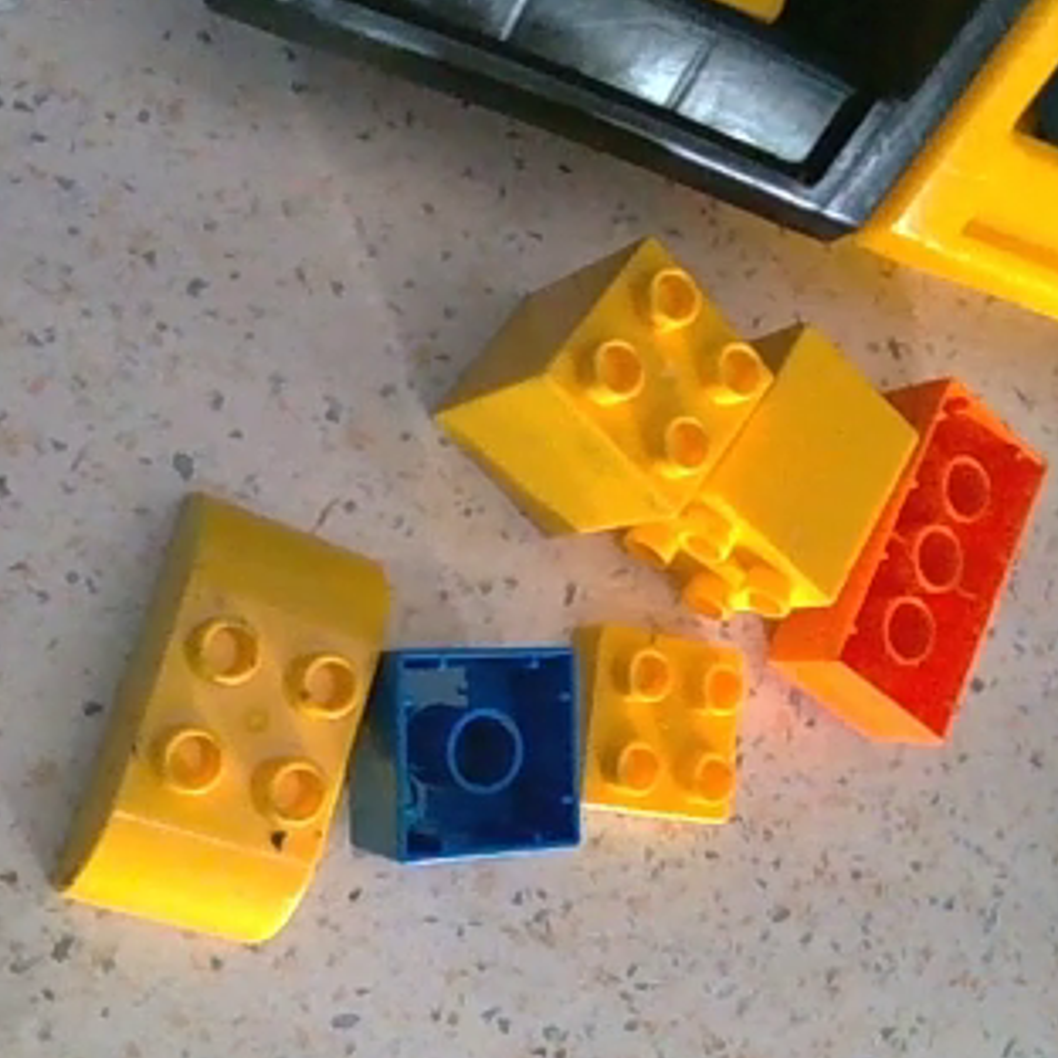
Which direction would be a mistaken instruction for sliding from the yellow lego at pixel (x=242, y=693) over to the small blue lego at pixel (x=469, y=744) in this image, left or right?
left
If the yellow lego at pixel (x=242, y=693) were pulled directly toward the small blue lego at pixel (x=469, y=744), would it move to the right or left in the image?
right
